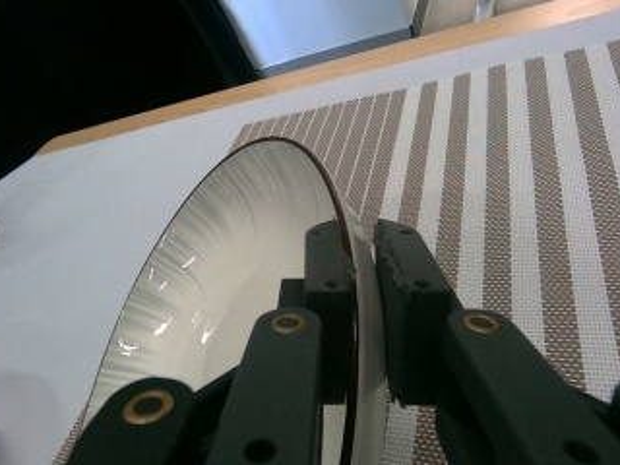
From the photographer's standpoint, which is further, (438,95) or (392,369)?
(438,95)

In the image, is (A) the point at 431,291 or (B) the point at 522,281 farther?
(B) the point at 522,281

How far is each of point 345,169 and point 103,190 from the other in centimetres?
26.7

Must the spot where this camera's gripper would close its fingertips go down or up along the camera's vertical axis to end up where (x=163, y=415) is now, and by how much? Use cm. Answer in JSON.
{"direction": "down", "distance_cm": 1.8}

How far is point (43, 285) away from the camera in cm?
34.6

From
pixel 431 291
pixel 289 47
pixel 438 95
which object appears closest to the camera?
pixel 431 291

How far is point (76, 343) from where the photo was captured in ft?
0.908

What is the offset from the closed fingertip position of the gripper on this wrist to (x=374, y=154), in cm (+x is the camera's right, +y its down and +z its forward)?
(3.0, -5.7, 16.2)

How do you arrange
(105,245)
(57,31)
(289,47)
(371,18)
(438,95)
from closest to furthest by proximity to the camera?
(438,95)
(105,245)
(57,31)
(371,18)
(289,47)

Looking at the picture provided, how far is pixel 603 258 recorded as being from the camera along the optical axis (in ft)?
0.544

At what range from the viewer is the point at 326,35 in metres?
1.770

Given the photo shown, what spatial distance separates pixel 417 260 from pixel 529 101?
0.209 metres

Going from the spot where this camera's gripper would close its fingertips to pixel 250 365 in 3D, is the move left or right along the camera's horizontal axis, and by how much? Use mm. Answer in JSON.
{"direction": "left", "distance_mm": 21}

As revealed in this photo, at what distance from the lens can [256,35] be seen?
1864 millimetres

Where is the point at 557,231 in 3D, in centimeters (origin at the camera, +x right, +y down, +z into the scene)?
(10.9, 0.0, 18.2)

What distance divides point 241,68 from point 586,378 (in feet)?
6.758

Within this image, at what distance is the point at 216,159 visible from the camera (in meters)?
0.362

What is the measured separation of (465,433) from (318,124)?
287 mm

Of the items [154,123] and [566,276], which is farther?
[154,123]

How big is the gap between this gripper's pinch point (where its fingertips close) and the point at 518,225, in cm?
11.7

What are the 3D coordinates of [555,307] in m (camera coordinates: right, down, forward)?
(0.097, 0.029, 0.162)

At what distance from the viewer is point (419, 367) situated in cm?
7.7

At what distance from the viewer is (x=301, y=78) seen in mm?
442

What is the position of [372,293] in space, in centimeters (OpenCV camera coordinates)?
(1.3, 1.3, 8.8)

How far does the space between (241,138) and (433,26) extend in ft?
5.392

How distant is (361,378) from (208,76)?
5.091 feet

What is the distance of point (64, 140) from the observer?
0.635 metres
